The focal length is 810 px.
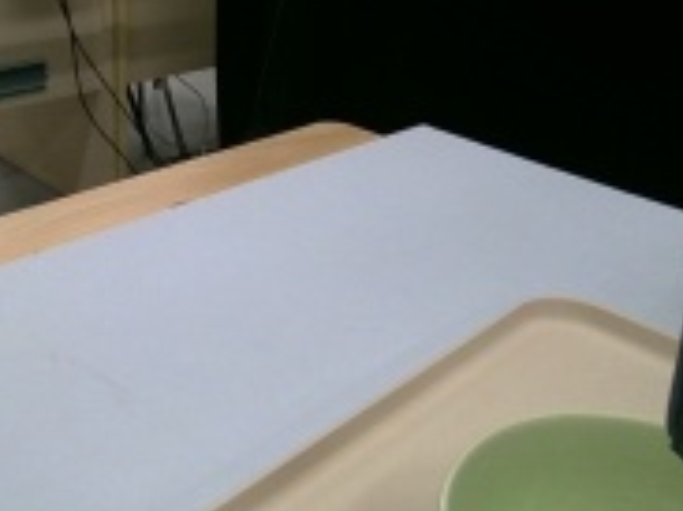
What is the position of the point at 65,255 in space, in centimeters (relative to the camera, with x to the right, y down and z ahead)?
(-16.1, 0.0, 45.6)

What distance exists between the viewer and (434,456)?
0.347 m

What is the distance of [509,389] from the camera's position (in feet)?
1.304

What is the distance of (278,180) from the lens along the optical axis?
0.592 meters

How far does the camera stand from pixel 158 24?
1.620 m

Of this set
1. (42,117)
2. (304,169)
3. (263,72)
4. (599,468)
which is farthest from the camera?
(42,117)

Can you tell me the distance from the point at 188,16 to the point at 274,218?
1.260 m

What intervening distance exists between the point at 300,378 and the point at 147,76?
1397 mm

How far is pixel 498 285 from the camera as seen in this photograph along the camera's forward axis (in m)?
0.490

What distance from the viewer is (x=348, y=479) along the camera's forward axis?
32.8 centimetres

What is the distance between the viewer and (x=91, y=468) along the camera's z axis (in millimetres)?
314

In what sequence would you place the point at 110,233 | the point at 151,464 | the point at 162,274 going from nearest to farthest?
the point at 151,464 → the point at 162,274 → the point at 110,233

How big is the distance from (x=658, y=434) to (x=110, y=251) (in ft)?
1.021

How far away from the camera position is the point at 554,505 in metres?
0.281

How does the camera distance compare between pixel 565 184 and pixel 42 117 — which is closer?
pixel 565 184

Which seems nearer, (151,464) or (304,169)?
(151,464)

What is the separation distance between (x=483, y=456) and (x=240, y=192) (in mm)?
343

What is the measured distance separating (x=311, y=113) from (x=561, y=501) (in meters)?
1.235

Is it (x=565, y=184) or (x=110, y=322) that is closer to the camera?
(x=110, y=322)

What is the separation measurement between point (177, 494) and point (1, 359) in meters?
0.120

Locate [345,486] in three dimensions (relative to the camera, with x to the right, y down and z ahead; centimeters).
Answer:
(0.0, 9.1, 32.4)

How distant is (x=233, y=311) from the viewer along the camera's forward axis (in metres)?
0.430

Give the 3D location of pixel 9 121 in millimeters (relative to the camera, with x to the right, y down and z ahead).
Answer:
(-814, -331, 1889)
